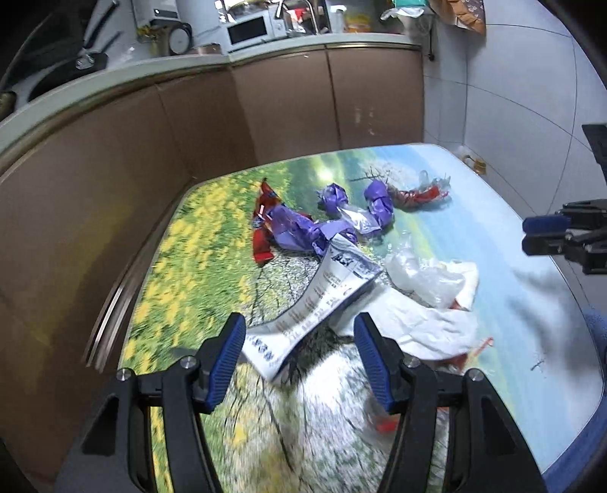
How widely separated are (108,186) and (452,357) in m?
0.54

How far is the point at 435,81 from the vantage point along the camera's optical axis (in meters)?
0.67

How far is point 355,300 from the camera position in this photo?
192 mm

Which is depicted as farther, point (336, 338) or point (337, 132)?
point (337, 132)

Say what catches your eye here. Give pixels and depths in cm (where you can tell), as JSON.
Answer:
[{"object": "printed white-and-blue packet", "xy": [323, 300], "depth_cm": 19.0}, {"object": "table", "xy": [531, 288]}, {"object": "clear plastic bag", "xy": [421, 277]}]

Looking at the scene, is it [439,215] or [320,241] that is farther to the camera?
[439,215]

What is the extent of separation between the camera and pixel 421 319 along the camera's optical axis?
162 millimetres

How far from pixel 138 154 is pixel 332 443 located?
57.6 centimetres

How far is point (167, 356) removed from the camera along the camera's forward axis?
203 millimetres

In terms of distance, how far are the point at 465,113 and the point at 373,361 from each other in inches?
45.43

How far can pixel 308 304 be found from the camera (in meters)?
0.19

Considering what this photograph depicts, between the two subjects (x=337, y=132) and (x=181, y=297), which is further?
(x=337, y=132)

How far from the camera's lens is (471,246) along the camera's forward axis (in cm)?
22.7

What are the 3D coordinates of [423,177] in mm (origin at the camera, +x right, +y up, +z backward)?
(165, 105, -270)

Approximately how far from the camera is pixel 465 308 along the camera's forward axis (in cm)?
14.9

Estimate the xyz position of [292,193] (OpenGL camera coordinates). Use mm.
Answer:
(-13, 100, -365)

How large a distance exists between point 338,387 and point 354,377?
15 mm

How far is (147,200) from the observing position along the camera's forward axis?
425 mm
